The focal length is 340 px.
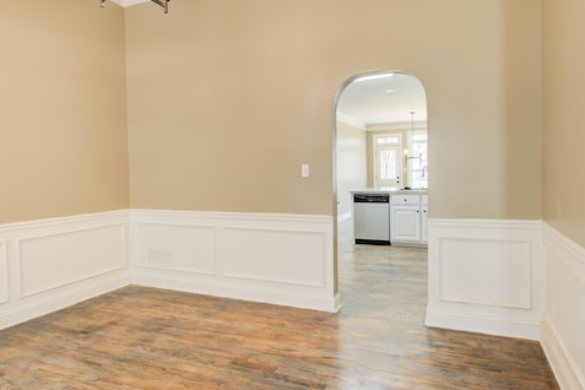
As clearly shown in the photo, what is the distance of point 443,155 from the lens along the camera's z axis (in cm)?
265

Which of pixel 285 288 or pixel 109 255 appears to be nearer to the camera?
pixel 285 288

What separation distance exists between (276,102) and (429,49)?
1479mm

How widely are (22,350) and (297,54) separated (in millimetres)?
3221

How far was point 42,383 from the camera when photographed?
238cm

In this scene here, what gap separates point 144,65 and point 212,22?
1.02 meters

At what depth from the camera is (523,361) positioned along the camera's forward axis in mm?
2201

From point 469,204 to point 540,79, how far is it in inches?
41.8

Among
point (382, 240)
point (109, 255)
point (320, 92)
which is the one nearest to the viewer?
point (320, 92)

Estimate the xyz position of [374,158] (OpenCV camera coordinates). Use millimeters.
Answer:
(2974, -1314, 11818)

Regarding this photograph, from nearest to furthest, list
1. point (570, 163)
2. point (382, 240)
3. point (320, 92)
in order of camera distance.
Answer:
point (570, 163) < point (320, 92) < point (382, 240)

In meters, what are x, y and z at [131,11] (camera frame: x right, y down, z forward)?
(-1.84, -2.14, 4.01)

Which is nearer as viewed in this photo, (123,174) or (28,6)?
(28,6)

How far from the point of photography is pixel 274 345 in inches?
104

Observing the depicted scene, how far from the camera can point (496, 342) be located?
246 centimetres

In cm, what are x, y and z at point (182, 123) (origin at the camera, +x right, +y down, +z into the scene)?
(-119, -81, 385)

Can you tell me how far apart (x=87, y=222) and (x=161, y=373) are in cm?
216

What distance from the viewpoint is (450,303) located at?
2731 millimetres

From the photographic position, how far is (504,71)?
93.8 inches

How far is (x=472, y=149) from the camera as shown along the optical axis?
2544mm

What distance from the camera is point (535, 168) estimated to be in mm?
2361

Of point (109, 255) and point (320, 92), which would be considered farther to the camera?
point (109, 255)

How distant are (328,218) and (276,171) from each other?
0.70 meters
